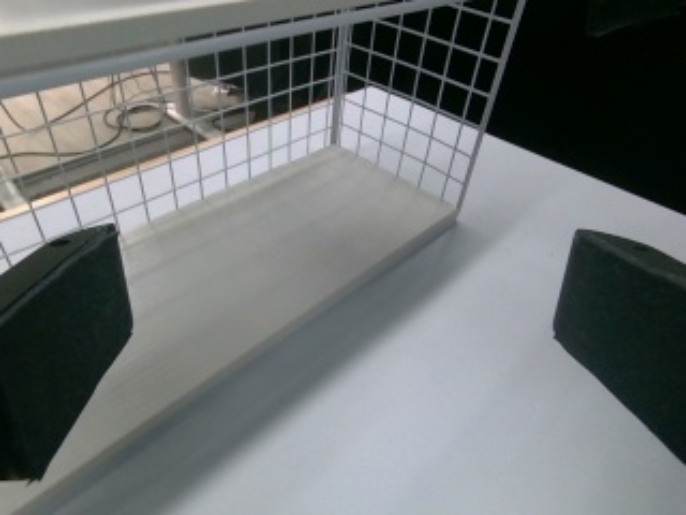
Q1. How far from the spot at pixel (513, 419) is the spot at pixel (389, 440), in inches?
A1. Approximately 3.0 in

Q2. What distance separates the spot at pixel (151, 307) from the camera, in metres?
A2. Approximately 0.292 m

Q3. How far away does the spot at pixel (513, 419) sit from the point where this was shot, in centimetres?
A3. Approximately 27.9 cm

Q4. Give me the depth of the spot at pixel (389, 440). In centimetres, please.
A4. Approximately 25.9 cm

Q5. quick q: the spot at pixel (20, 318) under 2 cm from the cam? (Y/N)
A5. N

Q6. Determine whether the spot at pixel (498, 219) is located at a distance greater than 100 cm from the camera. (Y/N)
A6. N

